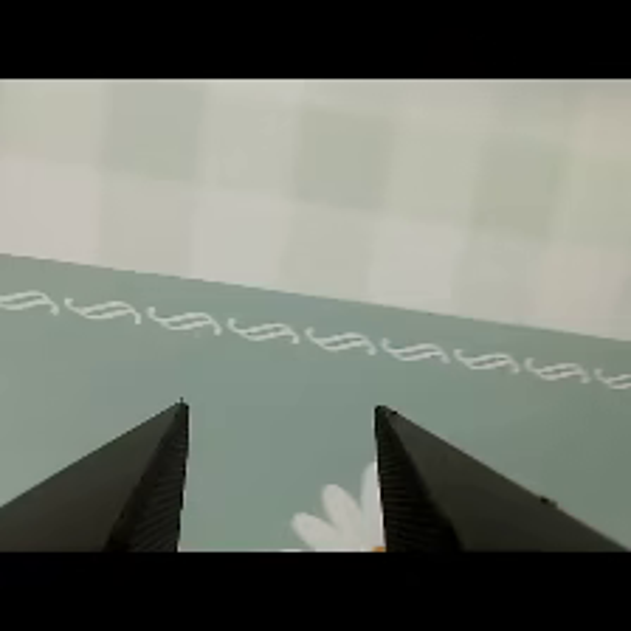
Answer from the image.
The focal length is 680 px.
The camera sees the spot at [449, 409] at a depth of 0.32 m.
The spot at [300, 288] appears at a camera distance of 0.30 m.
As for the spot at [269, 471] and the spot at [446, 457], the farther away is the spot at [269, 471].
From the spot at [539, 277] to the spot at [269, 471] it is 0.15 m.
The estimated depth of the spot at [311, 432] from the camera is 0.31 m.
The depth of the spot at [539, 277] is 0.31 m.
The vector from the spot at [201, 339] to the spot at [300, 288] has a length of 0.05 m.
